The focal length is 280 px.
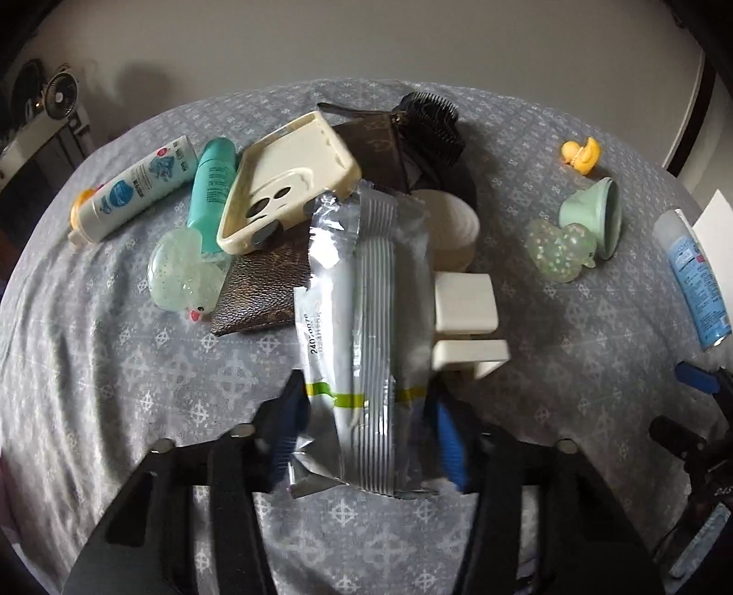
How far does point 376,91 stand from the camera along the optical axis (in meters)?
0.255

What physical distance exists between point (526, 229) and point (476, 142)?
0.377 ft

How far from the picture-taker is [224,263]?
126 mm

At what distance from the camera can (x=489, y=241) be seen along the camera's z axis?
15.5 centimetres

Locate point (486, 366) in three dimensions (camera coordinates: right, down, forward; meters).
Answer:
(0.041, 0.021, 0.086)

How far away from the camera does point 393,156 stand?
13.4 cm

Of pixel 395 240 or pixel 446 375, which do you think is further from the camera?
pixel 446 375

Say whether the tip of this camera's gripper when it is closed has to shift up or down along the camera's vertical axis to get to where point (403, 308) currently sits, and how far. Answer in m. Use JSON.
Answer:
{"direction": "up", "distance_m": 0.033}

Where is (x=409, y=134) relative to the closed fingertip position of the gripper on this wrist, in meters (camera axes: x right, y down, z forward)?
(0.033, -0.153, 0.040)

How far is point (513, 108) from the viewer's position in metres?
0.269

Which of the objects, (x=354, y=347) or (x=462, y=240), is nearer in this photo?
(x=354, y=347)

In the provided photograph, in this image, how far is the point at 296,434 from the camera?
3.36 inches

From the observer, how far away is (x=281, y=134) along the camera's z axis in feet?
0.592

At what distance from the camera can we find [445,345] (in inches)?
3.34

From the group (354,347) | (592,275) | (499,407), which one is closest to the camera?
(354,347)

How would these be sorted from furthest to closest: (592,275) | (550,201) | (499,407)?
1. (550,201)
2. (592,275)
3. (499,407)

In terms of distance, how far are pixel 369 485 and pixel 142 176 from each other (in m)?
0.231

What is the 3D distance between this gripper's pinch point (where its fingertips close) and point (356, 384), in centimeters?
5.7

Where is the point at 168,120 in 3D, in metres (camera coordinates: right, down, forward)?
(-0.257, -0.244, 0.249)

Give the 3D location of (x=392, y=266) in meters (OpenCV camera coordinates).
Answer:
(0.009, -0.010, 0.079)

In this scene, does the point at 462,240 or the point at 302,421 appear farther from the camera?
the point at 462,240

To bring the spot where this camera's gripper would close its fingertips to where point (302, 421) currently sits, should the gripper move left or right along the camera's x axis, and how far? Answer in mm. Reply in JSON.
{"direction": "left", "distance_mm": 20}

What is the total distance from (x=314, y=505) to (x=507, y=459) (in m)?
0.069

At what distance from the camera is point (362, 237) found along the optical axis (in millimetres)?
78

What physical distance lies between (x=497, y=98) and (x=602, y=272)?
0.294 m

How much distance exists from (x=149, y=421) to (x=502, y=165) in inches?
11.83

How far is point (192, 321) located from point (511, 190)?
0.758 feet
